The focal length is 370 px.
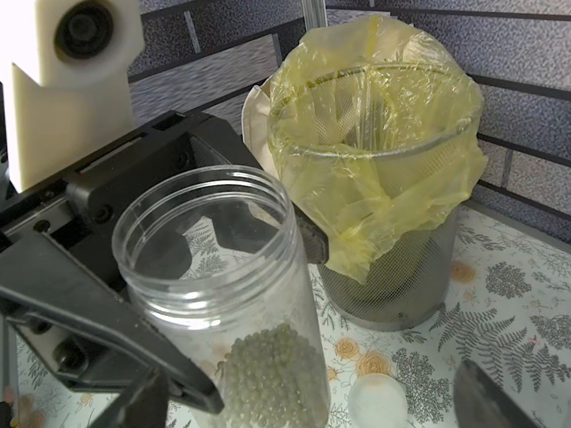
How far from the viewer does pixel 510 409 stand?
8.0 centimetres

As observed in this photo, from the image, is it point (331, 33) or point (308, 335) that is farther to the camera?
point (331, 33)

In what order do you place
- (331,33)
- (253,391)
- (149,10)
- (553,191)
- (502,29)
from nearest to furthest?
(253,391)
(331,33)
(502,29)
(553,191)
(149,10)

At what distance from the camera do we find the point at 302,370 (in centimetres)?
14.3

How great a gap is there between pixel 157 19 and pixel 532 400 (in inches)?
28.77

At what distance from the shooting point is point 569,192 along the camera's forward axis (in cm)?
52.8

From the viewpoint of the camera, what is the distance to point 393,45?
0.465 m

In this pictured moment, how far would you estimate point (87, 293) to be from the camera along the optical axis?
0.412 ft

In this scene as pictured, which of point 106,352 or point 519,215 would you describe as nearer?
point 106,352

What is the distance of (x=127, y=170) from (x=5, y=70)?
0.167 feet

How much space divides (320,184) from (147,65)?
453 mm

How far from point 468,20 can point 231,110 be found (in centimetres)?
47.2

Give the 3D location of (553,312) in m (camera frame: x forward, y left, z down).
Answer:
(0.467, -0.347, 0.117)

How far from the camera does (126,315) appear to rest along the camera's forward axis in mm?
123

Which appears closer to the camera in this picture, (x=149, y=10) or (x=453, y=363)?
(x=453, y=363)

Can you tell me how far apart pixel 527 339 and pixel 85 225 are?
0.500 m

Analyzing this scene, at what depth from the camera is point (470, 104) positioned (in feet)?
1.166

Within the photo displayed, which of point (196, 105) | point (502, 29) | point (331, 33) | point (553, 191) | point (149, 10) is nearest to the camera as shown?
point (331, 33)

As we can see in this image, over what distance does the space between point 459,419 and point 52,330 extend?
134 mm

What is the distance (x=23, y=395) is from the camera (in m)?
0.541

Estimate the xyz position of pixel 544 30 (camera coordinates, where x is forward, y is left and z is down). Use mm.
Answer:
(453, -350, -231)

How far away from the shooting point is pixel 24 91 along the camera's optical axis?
12.6 cm

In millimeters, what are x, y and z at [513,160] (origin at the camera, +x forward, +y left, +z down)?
(575, -376, -84)
